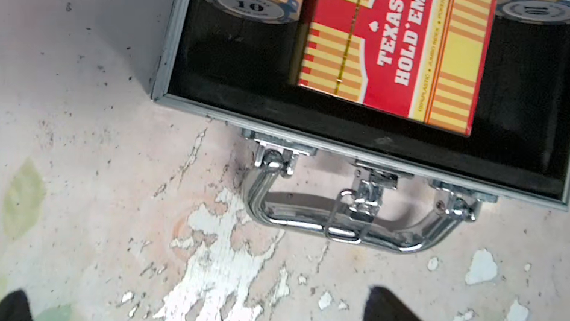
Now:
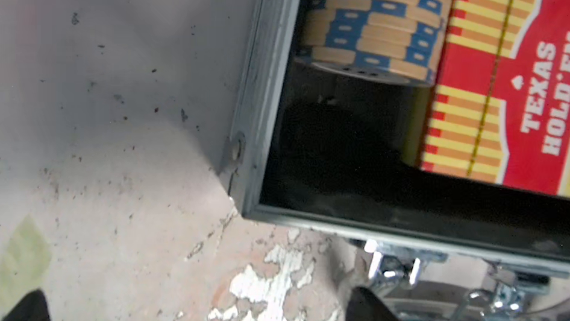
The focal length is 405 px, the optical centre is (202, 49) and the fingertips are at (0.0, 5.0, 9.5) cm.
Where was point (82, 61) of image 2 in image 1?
[73, 39]
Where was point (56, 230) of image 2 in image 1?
[50, 170]
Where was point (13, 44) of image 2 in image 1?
[21, 25]
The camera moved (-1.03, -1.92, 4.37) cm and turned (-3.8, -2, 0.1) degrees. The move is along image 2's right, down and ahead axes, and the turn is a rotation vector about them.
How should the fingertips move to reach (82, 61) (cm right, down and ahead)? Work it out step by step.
Same point in image 1: (73, 39)
Lens distortion: small
With the camera's turn undone = (73, 39) rotated by (3.8, 2, -0.1) degrees = (88, 12)
Shift in y = 12 - 61 = -49 px
Pixels from centre = 12 - 49 = -37 px
Depth = (focal length × move down - pixels from centre × move ahead) / shift = (405 × (-1.92) - (-37) × 4.37) / (-49) = (-777.6 - (-161.69)) / (-49) = -615.91 / (-49) = 12.6 cm
Right of the camera = (x - centre x) × depth / focal length = (82 - 202) × 12.6 / 405 = -3.7 cm
Down from the camera = (y - centre y) × depth / focal length = (61 - 49) × 12.6 / 405 = 0.4 cm
From the fingertips = (right, down, depth) - fingertips = (-3.7, 0.4, 12.6) - (0.0, 5.0, 9.5) = (-3.7, -4.6, 3.1) cm
Between the fingers? no
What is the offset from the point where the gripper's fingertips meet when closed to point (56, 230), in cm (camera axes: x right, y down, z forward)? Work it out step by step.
Same point in image 1: (50, 170)
Lens distortion: small
With the camera's turn undone = (50, 170) rotated by (3.8, 2, -0.1) degrees = (69, 140)
Shift in y = 140 - 230 = -90 px
Pixels from centre = 140 - 49 = 91 px
Depth = (focal length × move down - pixels from centre × move ahead) / shift = (405 × (-1.92) - 91 × 4.37) / (-90) = (-777.6 - 397.67) / (-90) = -1175.27 / (-90) = 13.1 cm
Right of the camera ≈ -4.7 cm
Down from the camera ≈ 5.5 cm
From the fingertips = (right, down, depth) - fingertips = (-4.7, 5.5, 13.1) - (0.0, 5.0, 9.5) = (-4.7, 0.5, 3.6) cm
Between the fingers? no
